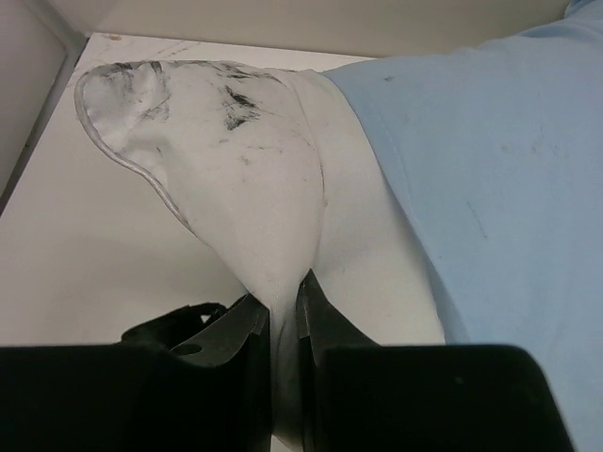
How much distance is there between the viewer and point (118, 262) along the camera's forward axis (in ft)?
1.823

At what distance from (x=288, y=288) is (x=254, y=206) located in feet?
0.097

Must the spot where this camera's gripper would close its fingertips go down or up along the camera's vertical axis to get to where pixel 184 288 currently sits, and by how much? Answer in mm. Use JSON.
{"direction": "down", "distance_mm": 68}

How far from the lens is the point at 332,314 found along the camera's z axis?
0.313ft

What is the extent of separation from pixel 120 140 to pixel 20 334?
0.591m

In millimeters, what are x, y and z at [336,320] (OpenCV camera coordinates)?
(8, 23, 91)

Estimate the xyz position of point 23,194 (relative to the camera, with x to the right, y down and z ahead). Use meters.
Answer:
(-0.488, -0.055, 0.635)

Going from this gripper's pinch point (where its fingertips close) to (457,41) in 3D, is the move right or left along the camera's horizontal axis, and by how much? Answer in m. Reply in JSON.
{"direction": "right", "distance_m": 0.216}

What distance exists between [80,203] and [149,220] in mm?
136

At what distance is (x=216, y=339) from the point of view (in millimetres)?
80

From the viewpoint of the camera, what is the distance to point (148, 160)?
0.126 metres

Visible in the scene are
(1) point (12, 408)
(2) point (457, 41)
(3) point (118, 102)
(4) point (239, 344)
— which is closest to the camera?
(1) point (12, 408)

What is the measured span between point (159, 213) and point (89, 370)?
0.575 m

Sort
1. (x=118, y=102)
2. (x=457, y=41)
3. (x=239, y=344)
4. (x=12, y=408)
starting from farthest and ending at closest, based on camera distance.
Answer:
(x=457, y=41)
(x=118, y=102)
(x=239, y=344)
(x=12, y=408)

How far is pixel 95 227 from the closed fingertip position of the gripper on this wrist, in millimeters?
543

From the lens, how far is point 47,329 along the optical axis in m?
0.542

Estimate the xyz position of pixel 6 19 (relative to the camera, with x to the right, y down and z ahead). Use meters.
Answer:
(-0.535, -0.371, 0.660)

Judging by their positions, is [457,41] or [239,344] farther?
[457,41]

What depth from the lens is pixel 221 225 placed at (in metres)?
0.122

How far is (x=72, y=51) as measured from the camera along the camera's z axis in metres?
0.775

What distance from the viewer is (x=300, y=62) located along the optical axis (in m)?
0.607

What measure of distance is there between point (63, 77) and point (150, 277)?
18.82 inches

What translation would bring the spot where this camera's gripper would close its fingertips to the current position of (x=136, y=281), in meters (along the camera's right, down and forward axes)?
(-0.241, 0.061, 0.392)

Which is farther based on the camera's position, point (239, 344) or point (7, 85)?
point (7, 85)

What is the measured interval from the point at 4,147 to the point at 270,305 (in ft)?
2.761

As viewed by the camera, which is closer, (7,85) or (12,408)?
(12,408)

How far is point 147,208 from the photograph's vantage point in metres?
0.576
